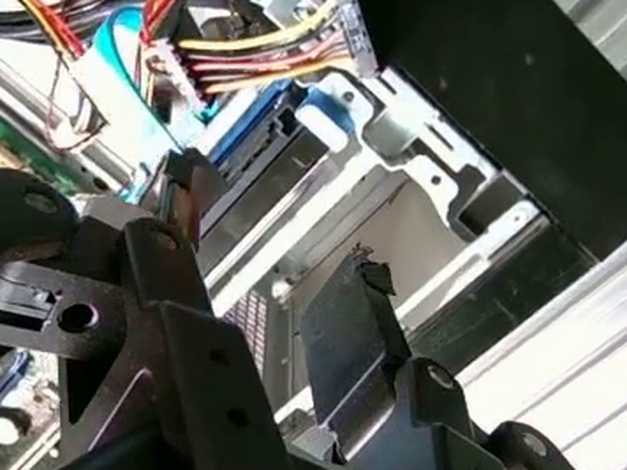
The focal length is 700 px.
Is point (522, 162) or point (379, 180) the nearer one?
Point (522, 162).

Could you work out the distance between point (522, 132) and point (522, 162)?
0.8 centimeters.

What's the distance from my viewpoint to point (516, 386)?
43.0 centimeters.

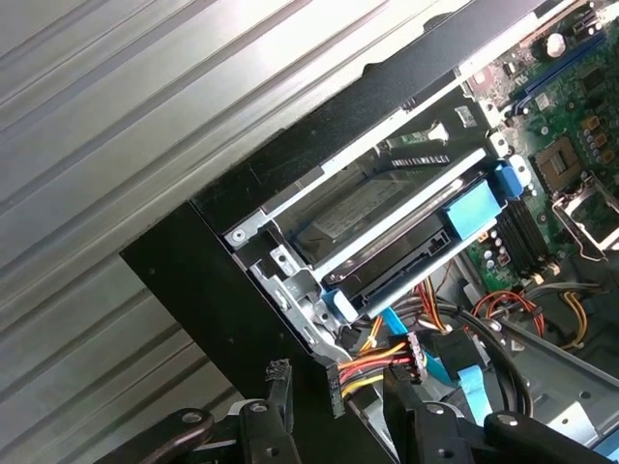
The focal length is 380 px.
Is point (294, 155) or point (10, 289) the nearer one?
Point (294, 155).

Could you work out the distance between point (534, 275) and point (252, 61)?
31.5 centimeters.

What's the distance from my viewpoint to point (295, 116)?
32.5 centimeters.

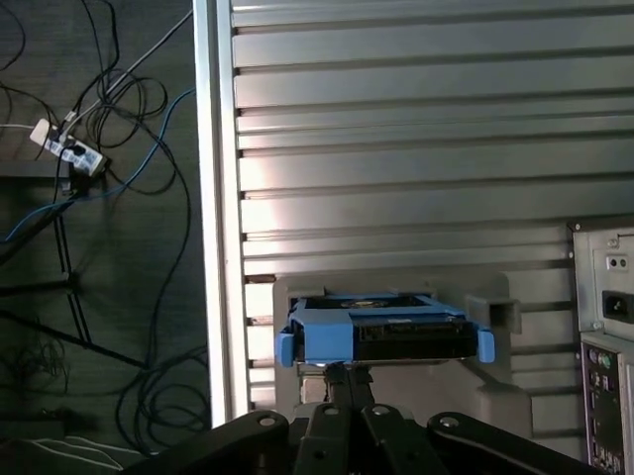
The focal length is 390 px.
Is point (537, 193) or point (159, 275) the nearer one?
Point (537, 193).

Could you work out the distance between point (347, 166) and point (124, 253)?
104.7 centimeters.

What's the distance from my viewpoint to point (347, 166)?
37.0 centimeters.

